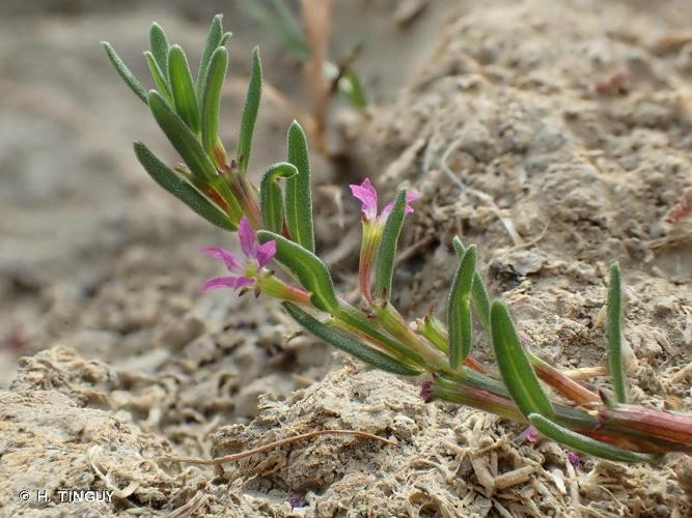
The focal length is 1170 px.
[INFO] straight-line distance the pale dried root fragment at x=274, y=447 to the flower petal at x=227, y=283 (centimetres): 1.4
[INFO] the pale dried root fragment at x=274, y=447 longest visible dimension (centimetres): 1.6
